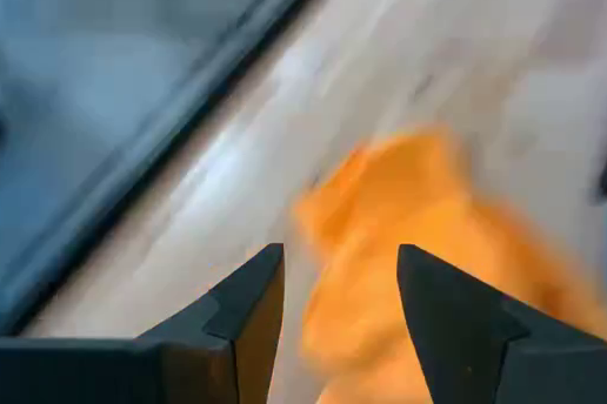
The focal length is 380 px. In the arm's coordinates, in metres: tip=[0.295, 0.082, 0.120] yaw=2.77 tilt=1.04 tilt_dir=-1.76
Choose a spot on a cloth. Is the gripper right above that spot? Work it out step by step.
Cloth: at (394, 200)
Going straight down, the gripper lands at: (391, 361)
Offset right in the picture ≈ 0.016 m
Offset up in the picture ≈ 0.097 m
Picture right, in the arm's axes = (cos(yaw), sin(yaw)) = (cos(2.77), sin(2.77)) = (-0.932, 0.363)
Picture up, in the arm's axes = (-sin(yaw), cos(yaw)) = (-0.363, -0.932)
Move = offset right * picture right + offset up * picture up = 0.016 * (-0.932, 0.363) + 0.097 * (-0.363, -0.932) = (-0.050, -0.085) m
New position = tip + move = (0.295, 0.082) + (-0.050, -0.085) = (0.245, -0.003) m
Distance to move = sqrt((-0.050)^2 + (-0.085)^2) = 0.099 m
Lined up (within 0.02 m)? 0.099 >= 0.02, so no
